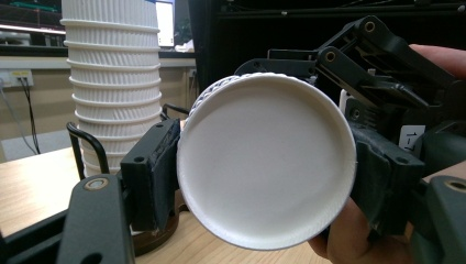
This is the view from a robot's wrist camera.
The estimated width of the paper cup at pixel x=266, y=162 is 6.2 cm.
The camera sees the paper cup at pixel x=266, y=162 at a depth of 8.6 cm.
